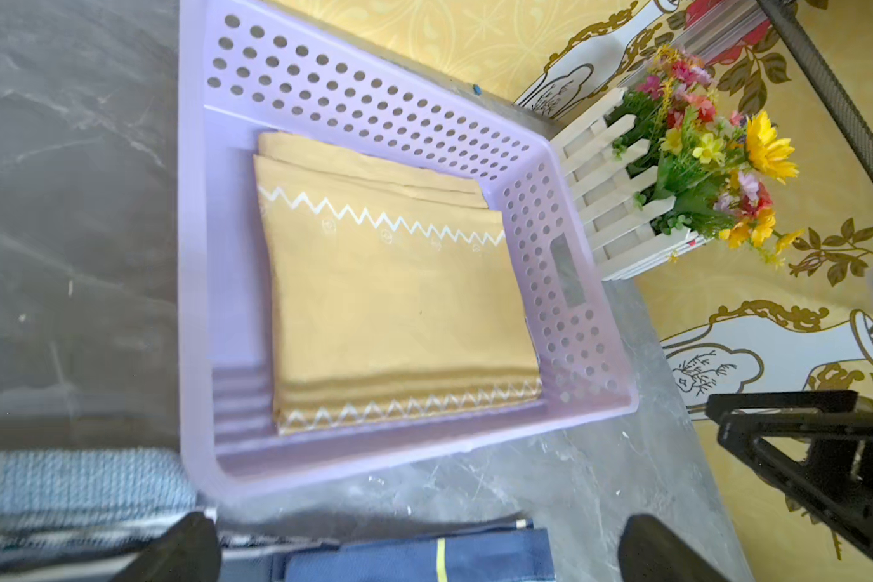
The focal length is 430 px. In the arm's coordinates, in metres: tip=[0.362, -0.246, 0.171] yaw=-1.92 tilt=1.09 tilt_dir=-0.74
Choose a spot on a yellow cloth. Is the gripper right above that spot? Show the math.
Yellow cloth: at (403, 337)
Spot straight below the gripper: (214, 539)
Offset right in the picture ≈ 0.102 m
Offset up in the picture ≈ 0.122 m
Picture right, in the arm's axes = (cos(yaw), sin(yaw)) = (cos(-1.92), sin(-1.92)) = (-0.342, -0.940)
Picture up, in the arm's axes = (-sin(yaw), cos(yaw)) = (0.940, -0.342)
Move = offset right × picture right + offset up × picture up = 0.102 × (-0.342, -0.940) + 0.122 × (0.940, -0.342) = (0.080, -0.138) m
New position = tip + move = (0.362, -0.246) + (0.080, -0.138) = (0.442, -0.384) m
Length of the move = √(0.080² + (-0.138)²) = 0.160 m
Lined up (within 0.02 m)? 0.160 ≥ 0.02, so no
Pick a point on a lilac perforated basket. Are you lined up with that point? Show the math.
Lilac perforated basket: at (271, 73)
Spot straight below the gripper: (214, 539)
Offset right in the picture ≈ -0.029 m (as if seen from straight overhead; perspective puts the point's pixel right of the landing spot)
Offset up in the picture ≈ 0.267 m
Picture right, in the arm's axes = (cos(yaw), sin(yaw)) = (cos(-1.92), sin(-1.92)) = (-0.342, -0.940)
Picture up, in the arm's axes = (-sin(yaw), cos(yaw)) = (0.940, -0.342)
Move = offset right × picture right + offset up × picture up = -0.029 × (-0.342, -0.940) + 0.267 × (0.940, -0.342) = (0.261, -0.064) m
New position = tip + move = (0.362, -0.246) + (0.261, -0.064) = (0.623, -0.310) m
Length of the move = √(0.261² + (-0.064)²) = 0.269 m
Lined up (within 0.02 m)? 0.269 ≥ 0.02, so no
